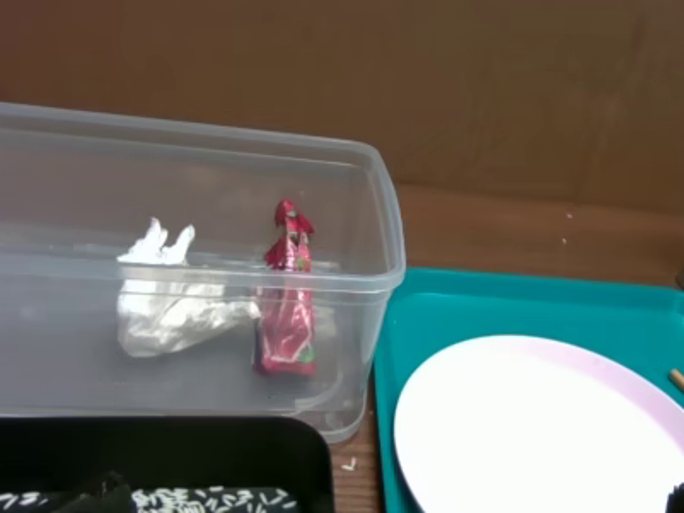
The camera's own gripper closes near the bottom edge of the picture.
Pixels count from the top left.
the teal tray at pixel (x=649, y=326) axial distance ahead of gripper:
33 cm.
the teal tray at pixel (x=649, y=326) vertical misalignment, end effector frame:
Down 14 cm.
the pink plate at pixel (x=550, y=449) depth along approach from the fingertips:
18 cm.
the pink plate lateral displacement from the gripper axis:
Right 8 cm.
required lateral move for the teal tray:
Right.
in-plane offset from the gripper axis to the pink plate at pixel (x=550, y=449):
Right 8 cm / down 14 cm.
